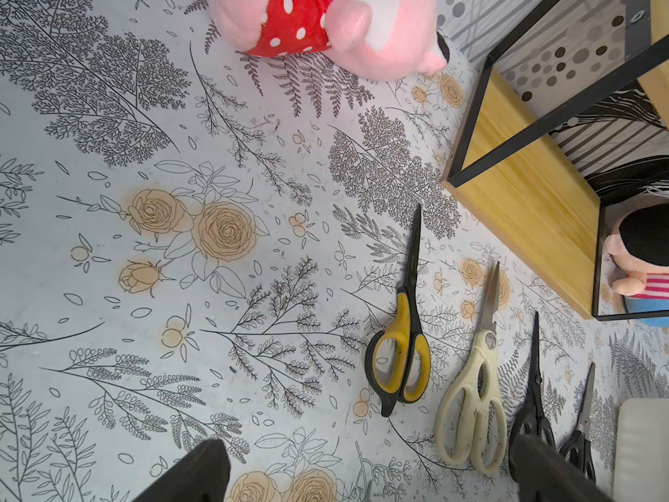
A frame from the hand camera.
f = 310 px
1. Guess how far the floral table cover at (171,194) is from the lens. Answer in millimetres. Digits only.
195
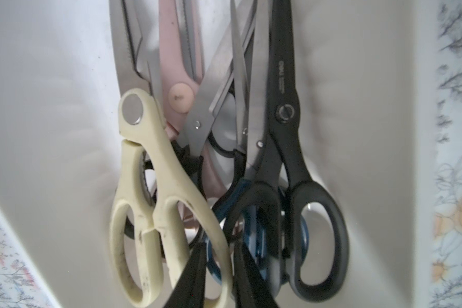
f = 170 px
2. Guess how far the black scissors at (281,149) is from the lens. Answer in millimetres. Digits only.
94
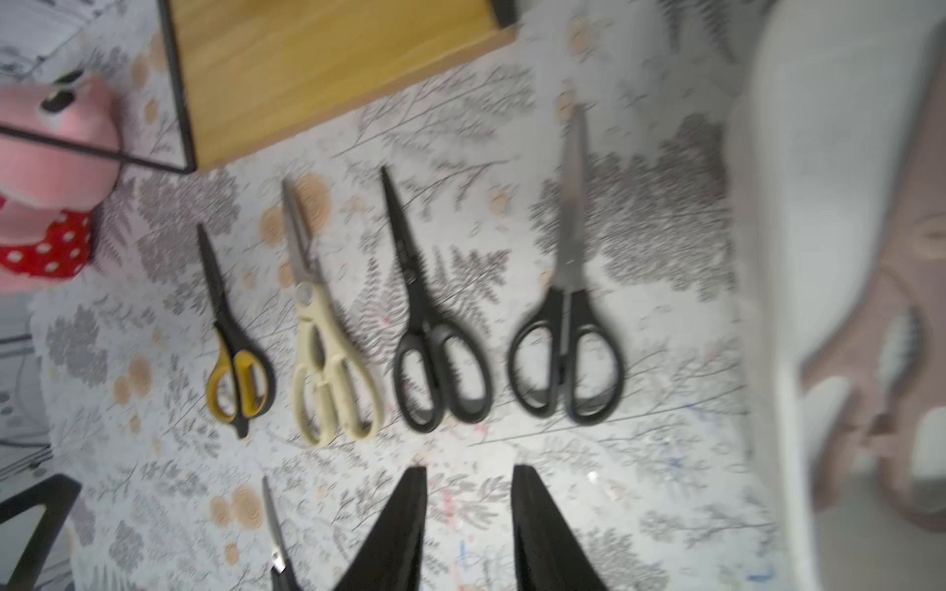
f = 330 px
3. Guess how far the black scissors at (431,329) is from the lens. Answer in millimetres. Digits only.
222
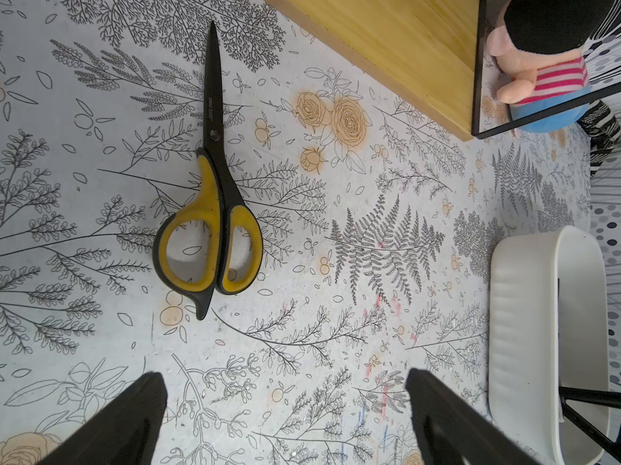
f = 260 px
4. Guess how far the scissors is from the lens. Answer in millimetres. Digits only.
161
